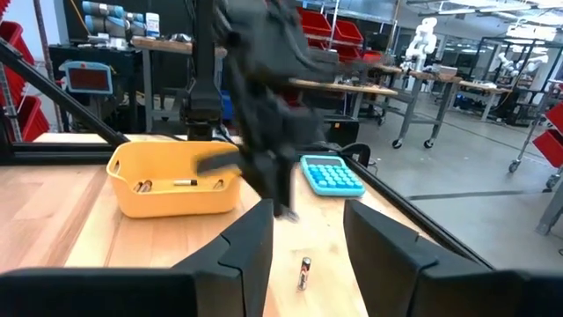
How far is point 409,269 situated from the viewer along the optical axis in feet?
0.200

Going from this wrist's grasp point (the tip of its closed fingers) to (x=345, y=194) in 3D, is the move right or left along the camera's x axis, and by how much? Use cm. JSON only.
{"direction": "right", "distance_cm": 11.1}

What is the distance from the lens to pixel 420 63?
3261 mm

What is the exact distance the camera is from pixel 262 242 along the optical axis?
7.6 cm

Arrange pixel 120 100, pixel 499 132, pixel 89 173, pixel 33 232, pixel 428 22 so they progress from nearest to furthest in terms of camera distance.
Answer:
pixel 33 232 < pixel 89 173 < pixel 120 100 < pixel 428 22 < pixel 499 132

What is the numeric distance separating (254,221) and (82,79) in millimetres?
2586

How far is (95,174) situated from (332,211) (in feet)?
1.441

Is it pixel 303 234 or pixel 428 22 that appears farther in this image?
pixel 428 22

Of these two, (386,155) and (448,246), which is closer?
(448,246)

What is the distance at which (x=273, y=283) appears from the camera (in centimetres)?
34.3

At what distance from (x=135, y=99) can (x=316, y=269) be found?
8.934 ft

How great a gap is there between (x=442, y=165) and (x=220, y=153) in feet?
11.343

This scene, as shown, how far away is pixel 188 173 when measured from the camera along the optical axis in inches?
21.01

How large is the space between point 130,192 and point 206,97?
26.1cm

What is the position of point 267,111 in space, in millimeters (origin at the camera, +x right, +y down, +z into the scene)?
(-17, -54, 318)

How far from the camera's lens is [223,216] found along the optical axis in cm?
45.9

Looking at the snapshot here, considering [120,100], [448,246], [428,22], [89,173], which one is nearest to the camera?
[448,246]

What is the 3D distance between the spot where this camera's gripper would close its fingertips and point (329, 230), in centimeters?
36.8

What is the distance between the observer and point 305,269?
0.330 m

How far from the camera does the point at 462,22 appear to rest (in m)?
4.988

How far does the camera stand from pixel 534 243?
198.4cm

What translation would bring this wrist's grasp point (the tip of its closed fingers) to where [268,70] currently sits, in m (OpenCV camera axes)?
(-0.025, -0.108, 0.177)

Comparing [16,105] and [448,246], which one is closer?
[448,246]

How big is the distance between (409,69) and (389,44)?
3.192 ft

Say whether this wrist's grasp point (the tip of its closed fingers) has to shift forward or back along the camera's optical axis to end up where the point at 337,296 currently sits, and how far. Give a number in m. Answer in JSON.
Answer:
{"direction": "forward", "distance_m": 0.229}

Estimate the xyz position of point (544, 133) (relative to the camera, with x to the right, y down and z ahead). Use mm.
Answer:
(2867, -287, 3084)

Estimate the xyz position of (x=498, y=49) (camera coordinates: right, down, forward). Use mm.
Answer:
(3817, -1947, 4991)
